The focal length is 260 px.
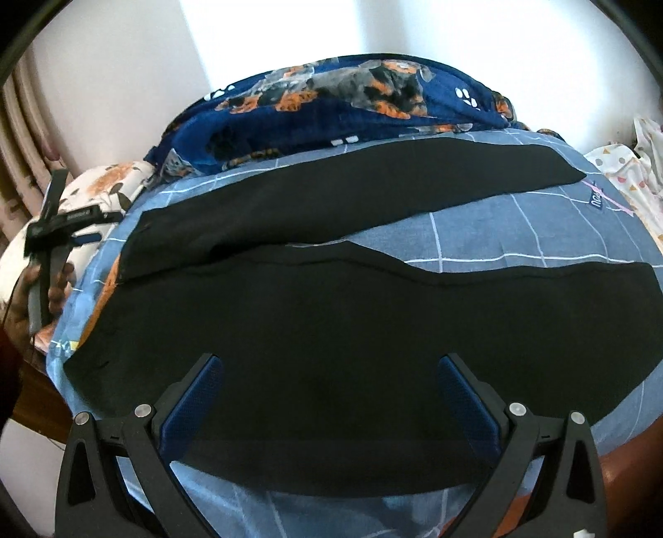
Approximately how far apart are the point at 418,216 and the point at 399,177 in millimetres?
69

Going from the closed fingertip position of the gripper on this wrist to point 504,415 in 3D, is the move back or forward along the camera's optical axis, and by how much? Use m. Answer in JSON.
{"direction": "back", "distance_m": 0.070}

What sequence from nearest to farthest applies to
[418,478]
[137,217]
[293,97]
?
[418,478] → [293,97] → [137,217]

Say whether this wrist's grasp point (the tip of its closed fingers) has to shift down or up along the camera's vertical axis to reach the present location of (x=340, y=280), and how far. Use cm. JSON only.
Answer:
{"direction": "up", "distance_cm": 3.6}

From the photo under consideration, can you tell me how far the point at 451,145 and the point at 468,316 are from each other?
0.997 ft

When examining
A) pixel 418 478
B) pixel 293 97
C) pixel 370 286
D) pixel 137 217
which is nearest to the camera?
pixel 418 478

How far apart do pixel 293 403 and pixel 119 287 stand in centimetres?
32.9

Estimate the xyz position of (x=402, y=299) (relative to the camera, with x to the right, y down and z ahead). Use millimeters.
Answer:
(57, 15, 196)

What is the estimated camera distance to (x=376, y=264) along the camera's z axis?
21.6 centimetres

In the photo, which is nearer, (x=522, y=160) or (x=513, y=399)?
(x=513, y=399)

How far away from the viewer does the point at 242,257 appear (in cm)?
25.7

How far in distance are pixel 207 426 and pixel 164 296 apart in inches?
6.44

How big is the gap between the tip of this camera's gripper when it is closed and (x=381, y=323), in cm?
7.1

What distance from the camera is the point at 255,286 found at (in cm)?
22.9

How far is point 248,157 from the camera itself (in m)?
0.430

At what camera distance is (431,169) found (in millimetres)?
306

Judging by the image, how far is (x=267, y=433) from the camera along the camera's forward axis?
155mm

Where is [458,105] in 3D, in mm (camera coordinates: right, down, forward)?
(251, -342, 364)

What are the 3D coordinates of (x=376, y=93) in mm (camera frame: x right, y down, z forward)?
(80, -328, 353)

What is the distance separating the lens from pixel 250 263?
24.7 centimetres

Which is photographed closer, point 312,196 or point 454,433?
point 454,433

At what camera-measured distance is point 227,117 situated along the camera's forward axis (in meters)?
0.402

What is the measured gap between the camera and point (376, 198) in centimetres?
28.9

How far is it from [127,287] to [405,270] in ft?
1.197

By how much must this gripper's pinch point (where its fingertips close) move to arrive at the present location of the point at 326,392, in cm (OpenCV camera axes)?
(-0.4, 4.3, 3.8)

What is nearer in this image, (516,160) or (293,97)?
(516,160)

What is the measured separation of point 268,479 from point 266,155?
48.0 cm
